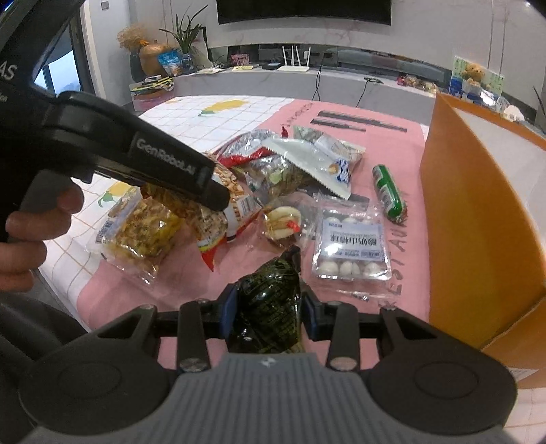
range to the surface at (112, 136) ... 9.0 cm
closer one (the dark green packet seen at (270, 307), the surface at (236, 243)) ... the dark green packet seen at (270, 307)
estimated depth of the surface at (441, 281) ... 16.0 cm
